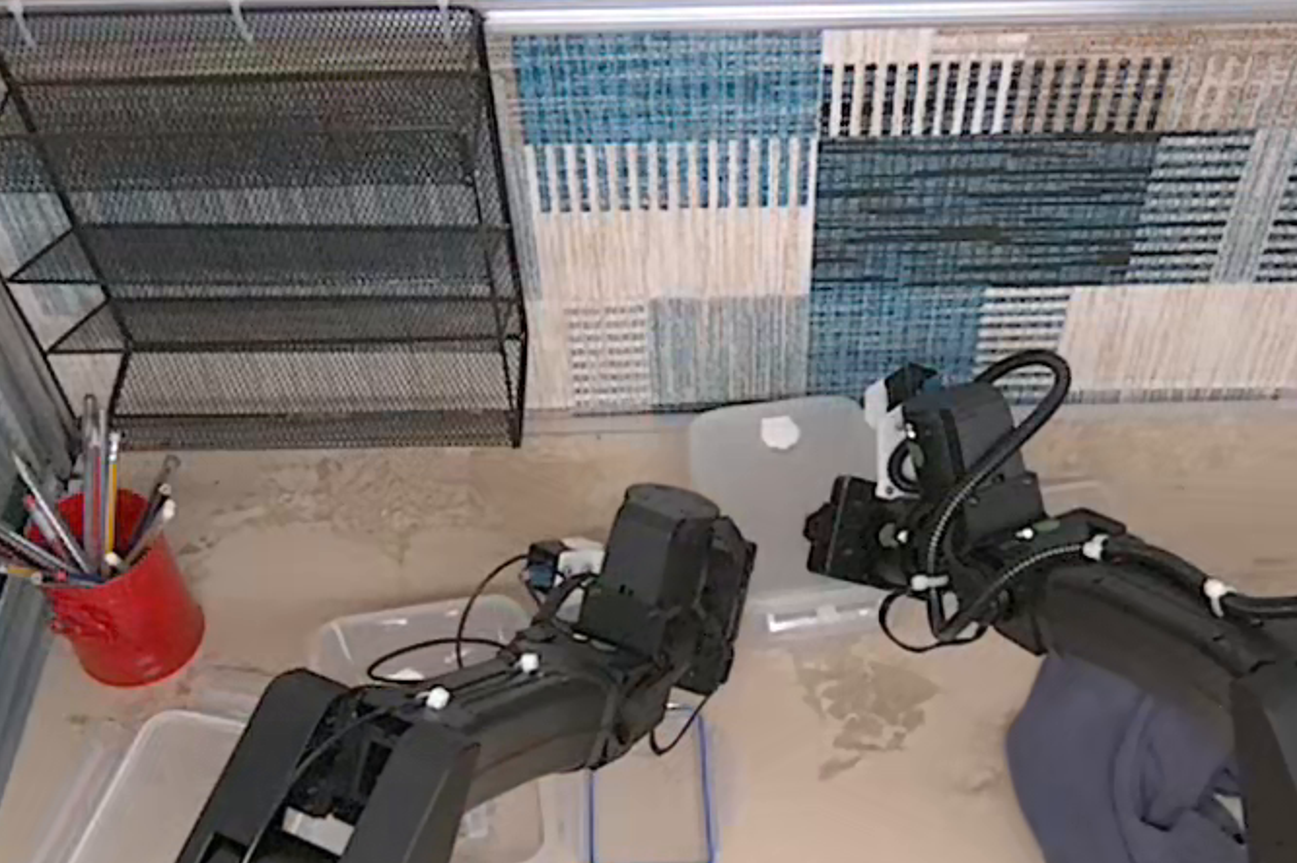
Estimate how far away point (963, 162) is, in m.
1.088
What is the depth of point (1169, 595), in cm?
71.4
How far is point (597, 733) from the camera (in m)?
0.766
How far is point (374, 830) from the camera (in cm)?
57.8
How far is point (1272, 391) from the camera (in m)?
1.265
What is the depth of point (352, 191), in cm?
110.2
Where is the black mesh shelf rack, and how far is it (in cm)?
(238, 210), 111.2 cm
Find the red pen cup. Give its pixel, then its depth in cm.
(123, 593), 101.3 cm
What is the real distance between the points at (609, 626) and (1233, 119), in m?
0.605
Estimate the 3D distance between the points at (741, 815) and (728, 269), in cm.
43.1
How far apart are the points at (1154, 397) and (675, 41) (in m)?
0.526
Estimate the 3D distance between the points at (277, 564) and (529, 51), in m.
0.427
